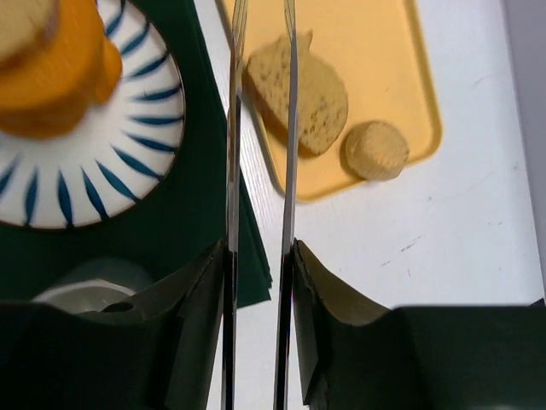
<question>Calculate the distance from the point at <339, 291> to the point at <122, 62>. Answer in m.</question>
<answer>Around 0.280 m.</answer>
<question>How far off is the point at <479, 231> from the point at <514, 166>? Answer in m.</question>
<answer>Around 0.106 m.</answer>
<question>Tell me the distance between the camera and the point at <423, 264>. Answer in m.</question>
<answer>Around 0.420 m.</answer>
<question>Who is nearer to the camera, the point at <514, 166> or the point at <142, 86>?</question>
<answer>The point at <142, 86>.</answer>
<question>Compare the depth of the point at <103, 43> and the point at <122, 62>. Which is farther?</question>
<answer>The point at <122, 62>.</answer>
